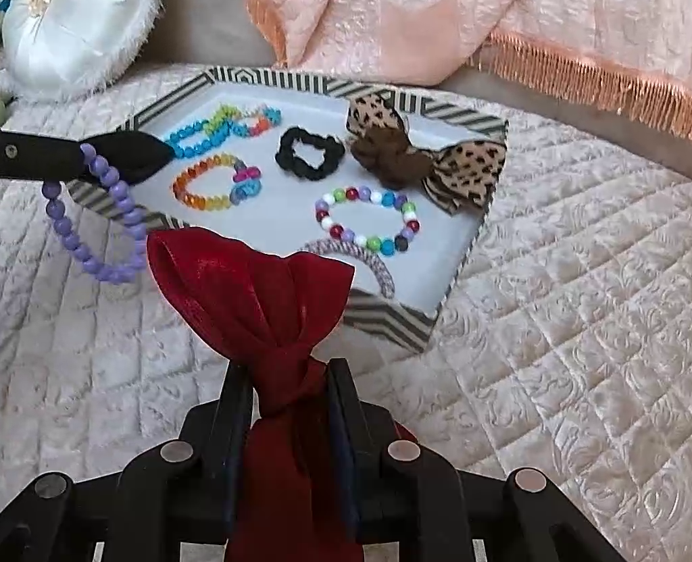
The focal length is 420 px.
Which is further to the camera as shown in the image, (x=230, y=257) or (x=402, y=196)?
(x=402, y=196)

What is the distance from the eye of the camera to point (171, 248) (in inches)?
4.71

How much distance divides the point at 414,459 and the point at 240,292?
0.235ft

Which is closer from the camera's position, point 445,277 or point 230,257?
point 230,257

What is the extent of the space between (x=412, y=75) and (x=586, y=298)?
0.318 meters

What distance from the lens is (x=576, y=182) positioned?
1.077 ft

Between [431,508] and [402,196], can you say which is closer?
[431,508]

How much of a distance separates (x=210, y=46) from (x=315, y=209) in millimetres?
462

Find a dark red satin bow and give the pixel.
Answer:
(263, 299)

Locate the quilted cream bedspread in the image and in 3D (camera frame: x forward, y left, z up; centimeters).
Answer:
[579, 327], at (23.2, -14.8, -3.0)

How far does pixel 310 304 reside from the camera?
12.4 cm

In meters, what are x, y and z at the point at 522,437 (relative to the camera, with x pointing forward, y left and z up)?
(0.189, -0.092, -0.079)

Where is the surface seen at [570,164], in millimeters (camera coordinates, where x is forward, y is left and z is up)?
(346, -218, 106)

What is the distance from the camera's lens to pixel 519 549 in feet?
0.187

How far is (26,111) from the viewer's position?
49.6cm

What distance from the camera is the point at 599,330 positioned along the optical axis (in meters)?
0.230

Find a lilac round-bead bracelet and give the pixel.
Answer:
(100, 219)

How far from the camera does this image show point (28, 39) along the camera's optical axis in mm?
435

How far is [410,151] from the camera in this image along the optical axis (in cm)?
29.9

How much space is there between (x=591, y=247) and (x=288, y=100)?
0.324m
